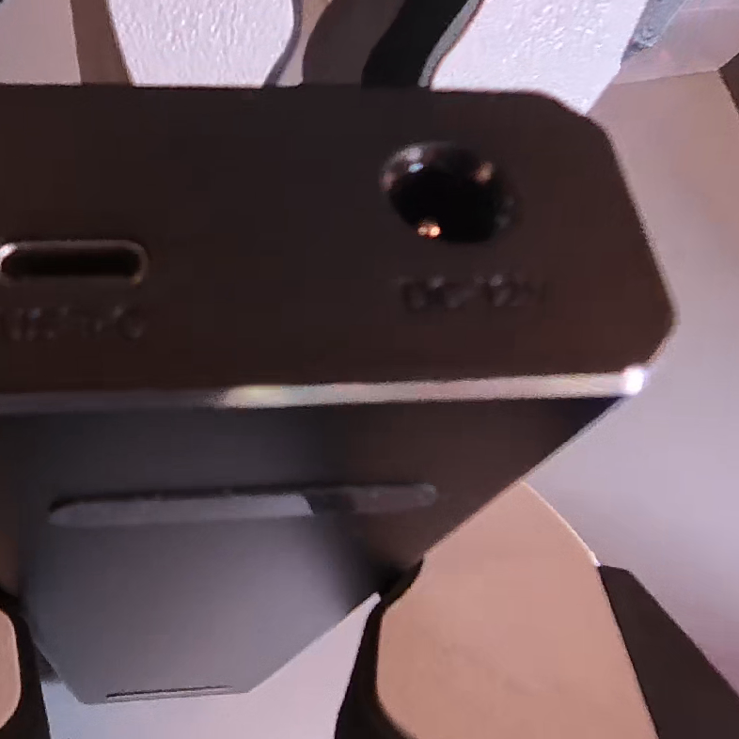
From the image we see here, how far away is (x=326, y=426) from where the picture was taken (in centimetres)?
4.7

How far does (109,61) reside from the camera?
8.2 cm

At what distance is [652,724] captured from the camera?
2.99 inches

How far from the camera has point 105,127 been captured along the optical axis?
0.048m

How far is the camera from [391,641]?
0.080 metres

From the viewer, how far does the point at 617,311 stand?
0.168 feet
